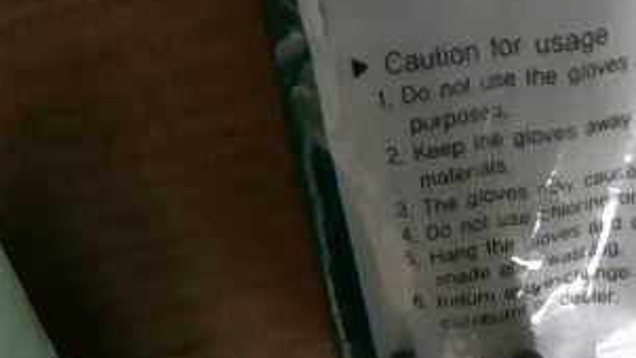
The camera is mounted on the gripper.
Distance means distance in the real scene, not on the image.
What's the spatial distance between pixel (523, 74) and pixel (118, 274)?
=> About 56 millimetres.
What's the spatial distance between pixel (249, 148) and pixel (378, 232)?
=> About 19 millimetres.
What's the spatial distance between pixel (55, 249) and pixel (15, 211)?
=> About 6 millimetres.
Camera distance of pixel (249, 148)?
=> About 86 millimetres.
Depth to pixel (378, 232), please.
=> About 88 millimetres.
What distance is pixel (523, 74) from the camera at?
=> About 79 millimetres.
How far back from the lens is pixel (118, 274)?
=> About 93 millimetres.
